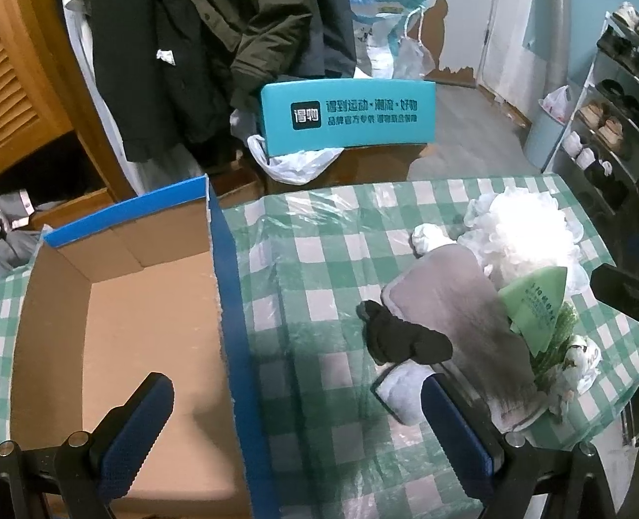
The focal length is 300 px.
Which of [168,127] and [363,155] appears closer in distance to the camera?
[168,127]

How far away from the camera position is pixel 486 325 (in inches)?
9.62

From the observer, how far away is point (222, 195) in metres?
0.69

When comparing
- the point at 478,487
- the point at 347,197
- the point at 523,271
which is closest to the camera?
the point at 478,487

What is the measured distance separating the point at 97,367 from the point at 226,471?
0.20 m

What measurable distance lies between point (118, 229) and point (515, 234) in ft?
1.38

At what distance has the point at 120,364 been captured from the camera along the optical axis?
269 millimetres

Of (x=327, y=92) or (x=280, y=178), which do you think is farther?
(x=280, y=178)

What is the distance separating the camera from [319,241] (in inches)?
13.74

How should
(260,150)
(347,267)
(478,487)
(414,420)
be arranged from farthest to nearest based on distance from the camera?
(260,150)
(347,267)
(414,420)
(478,487)

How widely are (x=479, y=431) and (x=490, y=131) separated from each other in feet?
5.13

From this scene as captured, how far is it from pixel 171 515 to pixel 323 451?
16.5 cm

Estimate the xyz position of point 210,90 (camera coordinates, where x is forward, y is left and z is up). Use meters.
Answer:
(0.484, 0.198, 0.327)

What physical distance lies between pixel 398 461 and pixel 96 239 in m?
0.39

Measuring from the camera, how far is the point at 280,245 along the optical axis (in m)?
0.33

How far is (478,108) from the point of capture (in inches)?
53.52

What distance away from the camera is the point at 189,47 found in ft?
1.32

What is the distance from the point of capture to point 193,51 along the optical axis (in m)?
0.41

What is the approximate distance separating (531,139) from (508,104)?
0.51m

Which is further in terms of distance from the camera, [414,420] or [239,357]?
[414,420]

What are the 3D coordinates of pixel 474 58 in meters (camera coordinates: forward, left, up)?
(1.349, -0.956, 1.230)

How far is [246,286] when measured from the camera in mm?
319

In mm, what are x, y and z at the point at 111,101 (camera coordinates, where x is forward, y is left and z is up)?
(406, 376, 310)
